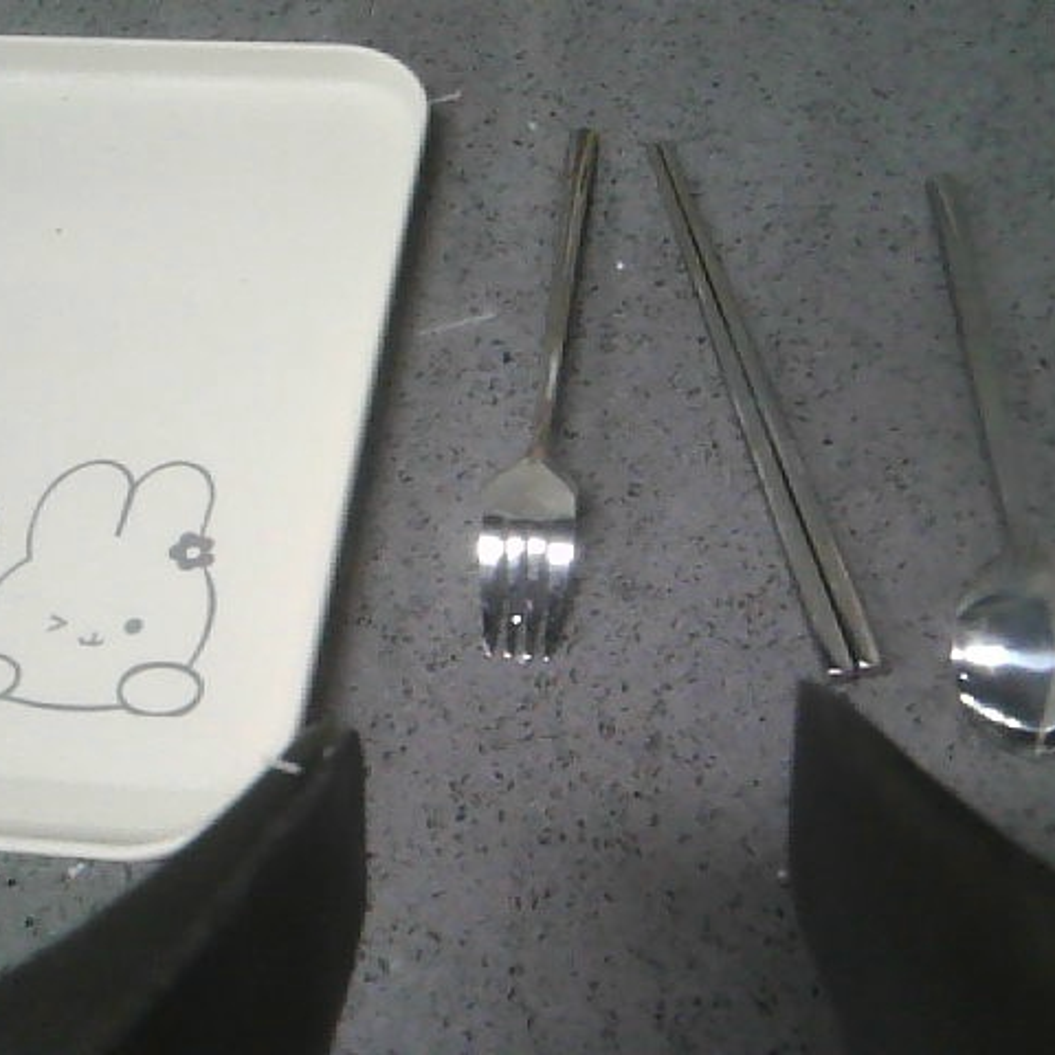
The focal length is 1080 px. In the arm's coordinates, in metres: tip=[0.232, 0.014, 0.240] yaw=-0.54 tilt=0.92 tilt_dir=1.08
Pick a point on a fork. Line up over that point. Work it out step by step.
Fork: at (532, 504)
Where the gripper would land: (632, 985)
Gap right in the picture ≈ -0.021 m
Gap up in the picture ≈ 0.116 m
Picture right, in the arm's axes = (cos(yaw), sin(yaw)) = (cos(-0.54), sin(-0.54)) = (0.858, -0.514)
Picture up, in the arm's axes = (-sin(yaw), cos(yaw)) = (0.514, 0.858)
Move = gap right · picture right + gap up · picture up = -0.021 · (0.858, -0.514) + 0.116 · (0.514, 0.858) = (0.042, 0.110) m
Target = tip + move = (0.232, 0.014) + (0.042, 0.110) = (0.274, 0.124) m
Distance to move = √(0.042² + 0.110²) = 0.118 m
Lined up already (within 0.02 m)? 0.118 ≥ 0.02, so no
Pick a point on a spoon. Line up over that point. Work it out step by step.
Spoon: at (1031, 647)
Where the gripper would land: (632, 985)
Gap right in the picture ≈ 0.098 m
Gap up in the picture ≈ 0.072 m
Picture right, in the arm's axes = (cos(yaw), sin(yaw)) = (cos(-0.54), sin(-0.54)) = (0.858, -0.514)
Picture up, in the arm's axes = (-sin(yaw), cos(yaw)) = (0.514, 0.858)
Move = gap right · picture right + gap up · picture up = 0.098 · (0.858, -0.514) + 0.072 · (0.514, 0.858) = (0.121, 0.011) m
Target = tip + move = (0.232, 0.014) + (0.121, 0.011) = (0.353, 0.025) m
Distance to move = √(0.121² + 0.011²) = 0.121 m
Lined up already (within 0.02 m)? 0.121 ≥ 0.02, so no
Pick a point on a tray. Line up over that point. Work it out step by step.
Tray: at (132, 240)
Where the gripper would land: (632, 985)
Gap right in the picture ≈ -0.146 m
Gap up in the picture ≈ 0.216 m
Picture right, in the arm's axes = (cos(yaw), sin(yaw)) = (cos(-0.54), sin(-0.54)) = (0.858, -0.514)
Picture up, in the arm's axes = (-sin(yaw), cos(yaw)) = (0.514, 0.858)
Move = gap right · picture right + gap up · picture up = -0.146 · (0.858, -0.514) + 0.216 · (0.514, 0.858) = (-0.014, 0.260) m
Target = tip + move = (0.232, 0.014) + (-0.014, 0.260) = (0.218, 0.274) m
Distance to move = √((-0.014)² + 0.260²) = 0.260 m
Lined up already (within 0.02 m)? 0.260 ≥ 0.02, so no
